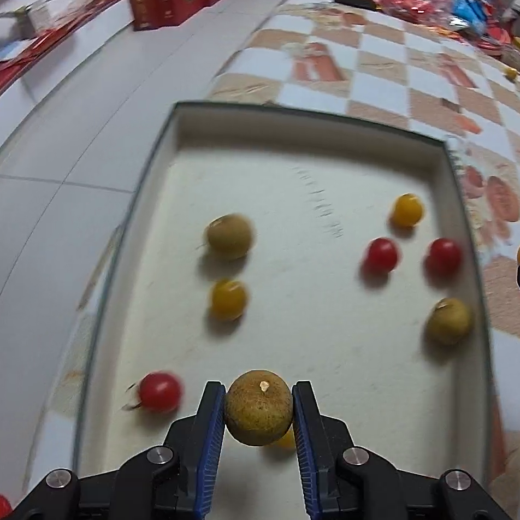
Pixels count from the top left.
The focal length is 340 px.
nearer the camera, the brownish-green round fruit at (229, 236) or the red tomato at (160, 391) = red tomato
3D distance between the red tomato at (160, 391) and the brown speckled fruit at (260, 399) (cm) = 7
